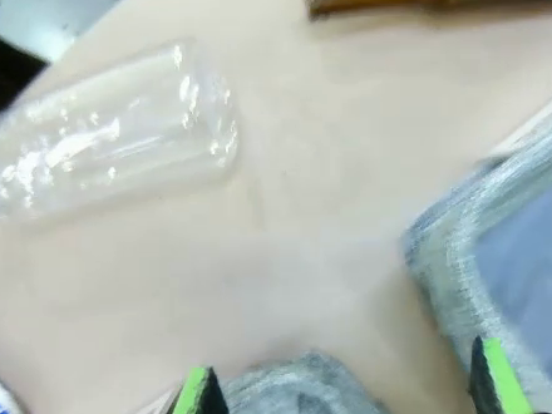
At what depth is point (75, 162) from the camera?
1.097ft

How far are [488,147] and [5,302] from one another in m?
0.384

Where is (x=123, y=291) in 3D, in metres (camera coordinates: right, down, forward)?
(-0.107, 0.057, 0.303)

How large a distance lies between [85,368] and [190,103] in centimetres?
20.5

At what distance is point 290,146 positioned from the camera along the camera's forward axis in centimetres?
29.6

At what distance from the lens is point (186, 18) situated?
33.9 centimetres

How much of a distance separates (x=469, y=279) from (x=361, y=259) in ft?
0.423

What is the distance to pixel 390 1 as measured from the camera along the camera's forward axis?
0.276 metres

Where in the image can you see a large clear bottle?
(95, 129)

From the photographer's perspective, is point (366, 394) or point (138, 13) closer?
point (366, 394)

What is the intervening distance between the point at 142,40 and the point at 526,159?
30.3 cm

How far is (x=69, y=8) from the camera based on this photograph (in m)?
1.468

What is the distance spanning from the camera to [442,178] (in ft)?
0.884

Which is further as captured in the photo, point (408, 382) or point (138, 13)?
point (138, 13)

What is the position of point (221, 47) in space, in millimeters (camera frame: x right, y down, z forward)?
(-42, -119, 324)

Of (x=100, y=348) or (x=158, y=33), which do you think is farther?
(x=158, y=33)

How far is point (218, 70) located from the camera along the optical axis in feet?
1.051

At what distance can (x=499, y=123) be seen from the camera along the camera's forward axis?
267mm
